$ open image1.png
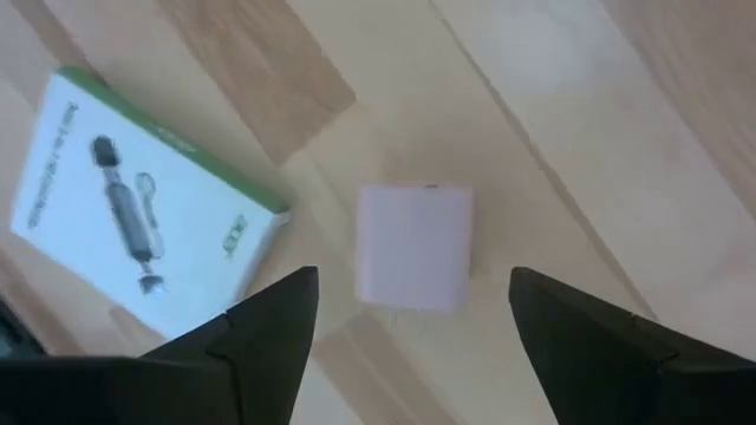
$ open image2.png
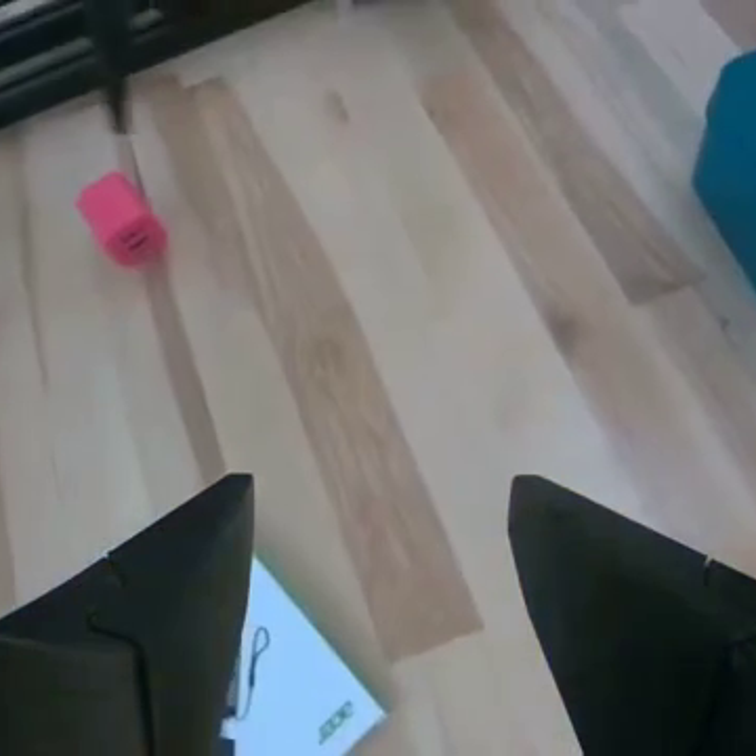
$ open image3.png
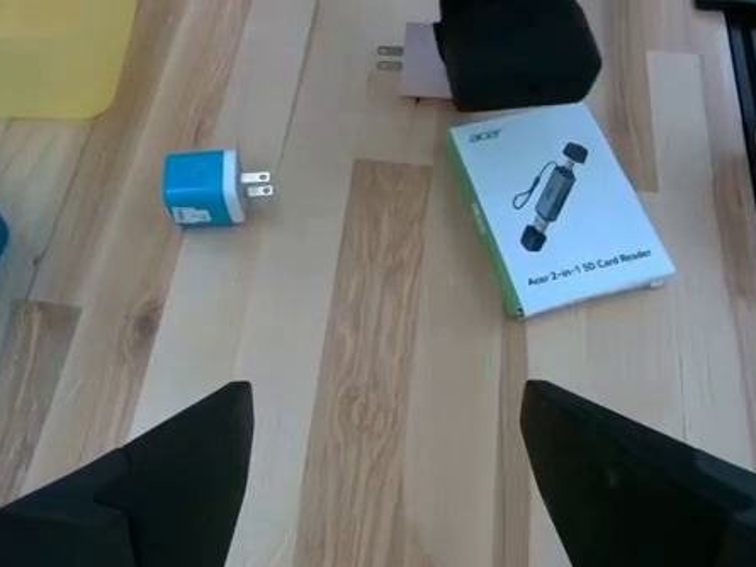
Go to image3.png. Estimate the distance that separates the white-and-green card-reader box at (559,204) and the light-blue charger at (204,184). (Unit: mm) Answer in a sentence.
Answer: The segment joining the white-and-green card-reader box at (559,204) and the light-blue charger at (204,184) has a length of 191 millimetres.
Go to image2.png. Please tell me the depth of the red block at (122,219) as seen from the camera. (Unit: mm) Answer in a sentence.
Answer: By my estimate, the red block at (122,219) is 378 millimetres from the camera.
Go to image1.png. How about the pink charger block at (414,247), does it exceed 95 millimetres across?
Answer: no
